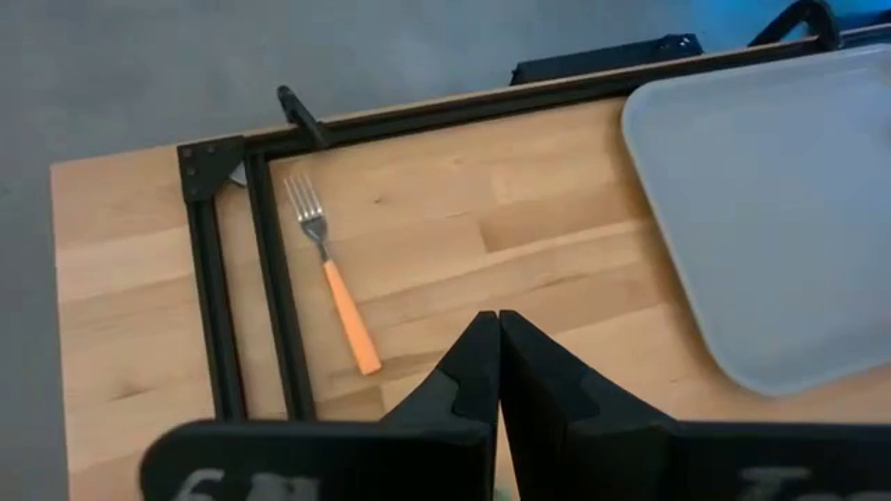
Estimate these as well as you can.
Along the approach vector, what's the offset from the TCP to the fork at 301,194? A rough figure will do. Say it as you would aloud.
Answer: Three hundred forty millimetres
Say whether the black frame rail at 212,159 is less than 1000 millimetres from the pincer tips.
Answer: Yes
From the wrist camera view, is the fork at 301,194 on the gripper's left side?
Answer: Yes
